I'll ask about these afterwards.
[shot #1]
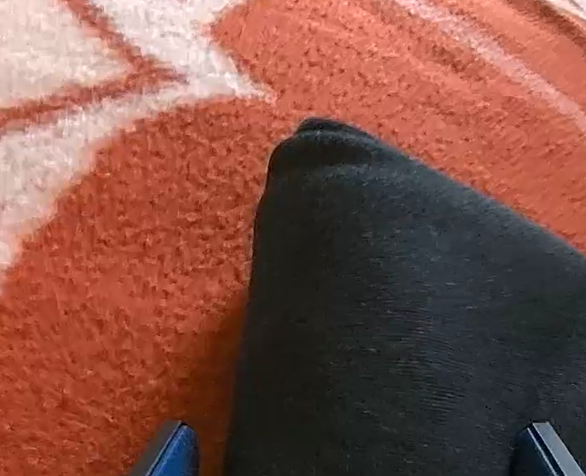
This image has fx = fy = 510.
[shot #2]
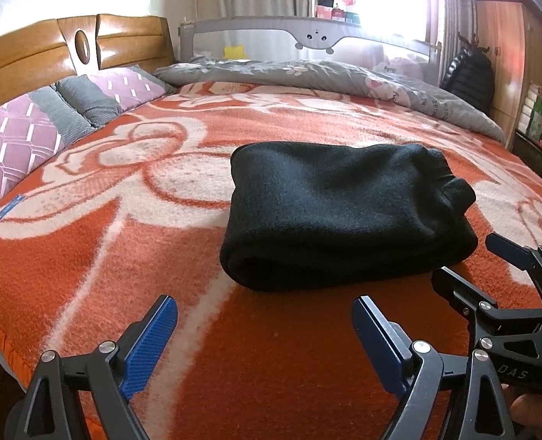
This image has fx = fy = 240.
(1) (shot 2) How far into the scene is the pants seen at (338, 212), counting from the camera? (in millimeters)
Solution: 161 mm
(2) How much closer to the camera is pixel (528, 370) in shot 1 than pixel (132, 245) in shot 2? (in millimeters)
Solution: 86 mm
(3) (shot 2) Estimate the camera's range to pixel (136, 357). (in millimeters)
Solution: 63 mm
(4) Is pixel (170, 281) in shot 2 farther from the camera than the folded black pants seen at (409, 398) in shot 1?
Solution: Yes
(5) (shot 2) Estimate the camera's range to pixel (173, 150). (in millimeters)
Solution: 397 mm
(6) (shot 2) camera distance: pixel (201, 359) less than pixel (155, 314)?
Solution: No
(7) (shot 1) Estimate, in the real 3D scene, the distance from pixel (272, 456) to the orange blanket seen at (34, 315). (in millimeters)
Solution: 90 mm
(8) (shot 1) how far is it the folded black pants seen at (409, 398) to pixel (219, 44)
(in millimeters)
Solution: 192 mm
